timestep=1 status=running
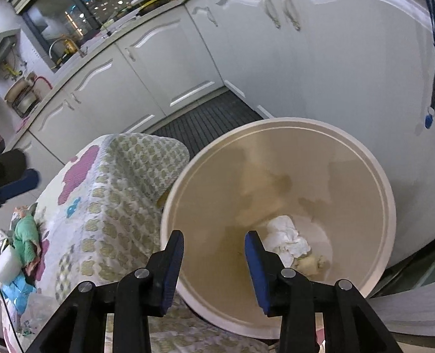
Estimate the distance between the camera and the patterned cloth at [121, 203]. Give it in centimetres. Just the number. 23.5
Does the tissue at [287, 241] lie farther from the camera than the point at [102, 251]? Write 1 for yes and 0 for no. 1
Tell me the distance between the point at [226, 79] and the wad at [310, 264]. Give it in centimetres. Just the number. 111.8
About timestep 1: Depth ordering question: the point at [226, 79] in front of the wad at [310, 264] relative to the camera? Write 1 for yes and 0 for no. 0
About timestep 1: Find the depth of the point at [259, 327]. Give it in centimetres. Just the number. 12.0
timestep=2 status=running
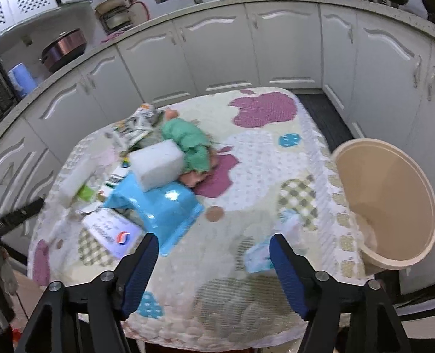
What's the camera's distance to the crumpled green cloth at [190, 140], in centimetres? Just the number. 25.9
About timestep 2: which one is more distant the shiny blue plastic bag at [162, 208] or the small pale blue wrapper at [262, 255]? shiny blue plastic bag
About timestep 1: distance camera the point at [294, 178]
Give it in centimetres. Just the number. 30.6
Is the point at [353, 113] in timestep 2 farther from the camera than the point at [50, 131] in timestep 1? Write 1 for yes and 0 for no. 0
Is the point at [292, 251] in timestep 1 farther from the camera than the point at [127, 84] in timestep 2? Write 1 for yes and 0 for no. 0
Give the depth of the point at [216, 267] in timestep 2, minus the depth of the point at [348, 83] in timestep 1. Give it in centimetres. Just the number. -8.1
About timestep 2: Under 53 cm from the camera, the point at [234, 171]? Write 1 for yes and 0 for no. 1
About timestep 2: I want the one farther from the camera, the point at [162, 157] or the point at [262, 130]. point at [262, 130]
